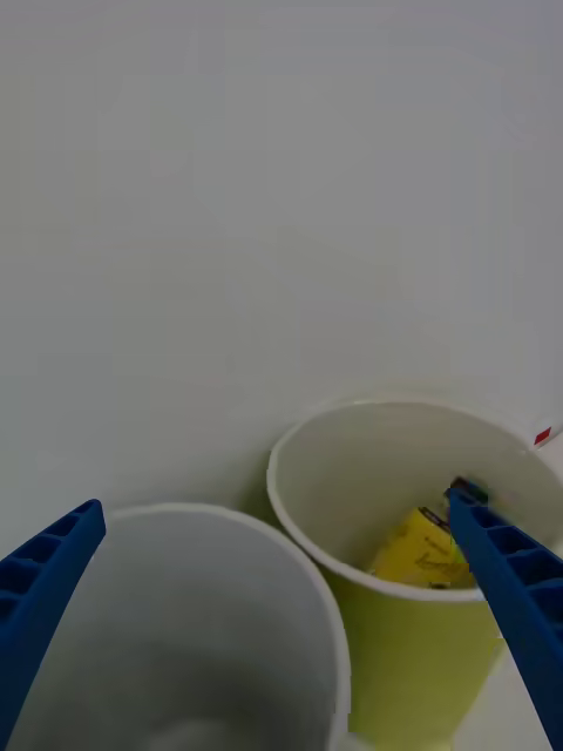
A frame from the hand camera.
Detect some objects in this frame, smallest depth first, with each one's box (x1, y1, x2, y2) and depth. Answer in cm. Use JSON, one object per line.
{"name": "white cup", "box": [8, 503, 350, 751], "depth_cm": 33.4}
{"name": "yellow-green cup", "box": [267, 401, 563, 751], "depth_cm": 42.7}

